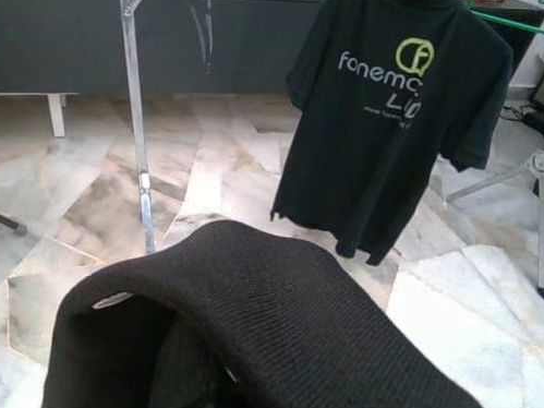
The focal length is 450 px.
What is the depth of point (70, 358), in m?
0.091
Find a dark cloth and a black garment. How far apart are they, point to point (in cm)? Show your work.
Dark cloth: at (342, 394), depth ≈ 6.3 cm
Black garment: at (399, 78), depth ≈ 86.9 cm
Offset across the image ≈ 43.8 cm
Depth offset = 86.9 − 6.3 = 80.6 cm
Distance = √(offset across the image² + depth offset²) = √(43.8² + 80.6²) = 91.7 cm
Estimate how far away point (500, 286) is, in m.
1.296
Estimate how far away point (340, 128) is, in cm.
100.2
